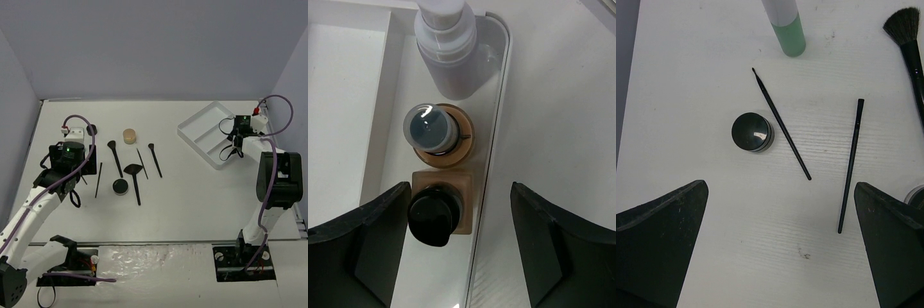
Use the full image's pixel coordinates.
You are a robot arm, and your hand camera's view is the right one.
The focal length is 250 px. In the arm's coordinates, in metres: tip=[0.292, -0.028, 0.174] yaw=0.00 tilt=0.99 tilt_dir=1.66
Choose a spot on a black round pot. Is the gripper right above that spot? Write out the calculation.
Black round pot: at (752, 131)
Spot straight below the gripper: (804, 184)
Offset right in the picture ≈ -0.057 m
Offset up in the picture ≈ 0.061 m
Picture right, in the arm's axes = (cos(yaw), sin(yaw)) = (cos(0.00), sin(0.00)) = (1.000, 0.000)
Picture up, in the arm's axes = (-sin(yaw), cos(yaw)) = (0.000, 1.000)
Move = offset right × picture right + offset up × picture up = -0.057 × (1.000, 0.000) + 0.061 × (0.000, 1.000) = (-0.057, 0.061) m
Target = tip + move = (0.292, -0.028) + (-0.057, 0.061) = (0.235, 0.033) m
Distance to move = √((-0.057)² + 0.061²) = 0.083 m
Lined up (within 0.02 m)? 0.083 ≥ 0.02, so no
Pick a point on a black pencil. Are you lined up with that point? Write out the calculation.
Black pencil: at (851, 165)
Spot straight below the gripper: (804, 184)
Offset right in the picture ≈ 0.056 m
Offset up in the picture ≈ 0.022 m
Picture right, in the arm's axes = (cos(yaw), sin(yaw)) = (cos(0.00), sin(0.00)) = (1.000, 0.000)
Picture up, in the arm's axes = (-sin(yaw), cos(yaw)) = (0.000, 1.000)
Move = offset right × picture right + offset up × picture up = 0.056 × (1.000, 0.000) + 0.022 × (0.000, 1.000) = (0.056, 0.022) m
Target = tip + move = (0.292, -0.028) + (0.056, 0.022) = (0.348, -0.006) m
Distance to move = √(0.056² + 0.022²) = 0.060 m
Lined up (within 0.02 m)? 0.060 ≥ 0.02, so no
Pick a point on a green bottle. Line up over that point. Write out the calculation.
Green bottle: at (785, 29)
Spot straight below the gripper: (804, 184)
Offset right in the picture ≈ -0.013 m
Offset up in the picture ≈ 0.159 m
Picture right, in the arm's axes = (cos(yaw), sin(yaw)) = (cos(0.00), sin(0.00)) = (1.000, 0.000)
Picture up, in the arm's axes = (-sin(yaw), cos(yaw)) = (0.000, 1.000)
Move = offset right × picture right + offset up × picture up = -0.013 × (1.000, 0.000) + 0.159 × (0.000, 1.000) = (-0.013, 0.159) m
Target = tip + move = (0.292, -0.028) + (-0.013, 0.159) = (0.279, 0.131) m
Distance to move = √((-0.013)² + 0.159²) = 0.160 m
Lined up already (within 0.02 m)? 0.160 ≥ 0.02, so no
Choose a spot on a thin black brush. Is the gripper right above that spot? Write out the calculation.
Thin black brush: at (781, 124)
Spot straight below the gripper: (804, 184)
Offset right in the picture ≈ -0.029 m
Offset up in the picture ≈ 0.075 m
Picture right, in the arm's axes = (cos(yaw), sin(yaw)) = (cos(0.00), sin(0.00)) = (1.000, 0.000)
Picture up, in the arm's axes = (-sin(yaw), cos(yaw)) = (0.000, 1.000)
Move = offset right × picture right + offset up × picture up = -0.029 × (1.000, 0.000) + 0.075 × (0.000, 1.000) = (-0.029, 0.075) m
Target = tip + move = (0.292, -0.028) + (-0.029, 0.075) = (0.263, 0.047) m
Distance to move = √((-0.029)² + 0.075²) = 0.080 m
Lined up (within 0.02 m)? 0.080 ≥ 0.02, so no
